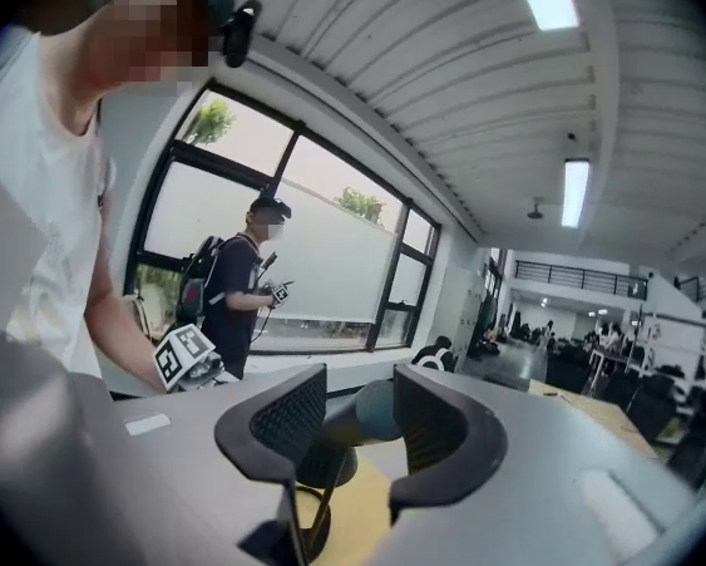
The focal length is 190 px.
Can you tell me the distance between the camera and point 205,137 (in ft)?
3.517

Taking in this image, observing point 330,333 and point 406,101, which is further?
point 330,333

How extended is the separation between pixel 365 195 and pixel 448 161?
1.076m

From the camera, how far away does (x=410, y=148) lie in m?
1.777

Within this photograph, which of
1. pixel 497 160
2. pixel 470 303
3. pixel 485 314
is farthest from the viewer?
pixel 485 314

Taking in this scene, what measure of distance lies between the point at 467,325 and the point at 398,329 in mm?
1116

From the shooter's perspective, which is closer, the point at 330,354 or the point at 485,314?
the point at 330,354

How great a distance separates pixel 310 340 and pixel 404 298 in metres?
1.522

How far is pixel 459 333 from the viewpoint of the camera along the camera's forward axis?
8.433 ft

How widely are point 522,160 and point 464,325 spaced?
233.7 centimetres

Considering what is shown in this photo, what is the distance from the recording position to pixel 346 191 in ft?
6.469

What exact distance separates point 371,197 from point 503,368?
4028 mm

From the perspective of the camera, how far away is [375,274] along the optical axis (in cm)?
241.0

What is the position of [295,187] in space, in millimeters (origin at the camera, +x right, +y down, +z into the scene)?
(-551, -895, 1630)

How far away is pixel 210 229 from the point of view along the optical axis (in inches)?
50.68

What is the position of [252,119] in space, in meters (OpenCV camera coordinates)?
(-0.910, -1.433, 1.240)

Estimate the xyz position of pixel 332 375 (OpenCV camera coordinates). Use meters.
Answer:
(-0.213, 0.974, 1.883)

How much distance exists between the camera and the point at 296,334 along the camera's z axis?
196.4 centimetres

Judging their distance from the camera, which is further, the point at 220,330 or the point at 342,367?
the point at 342,367

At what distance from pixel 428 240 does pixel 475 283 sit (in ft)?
3.423

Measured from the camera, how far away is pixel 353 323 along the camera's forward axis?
7.812 feet

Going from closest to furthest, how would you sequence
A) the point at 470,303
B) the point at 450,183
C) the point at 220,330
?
the point at 220,330 → the point at 450,183 → the point at 470,303

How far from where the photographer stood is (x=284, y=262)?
67.79 inches
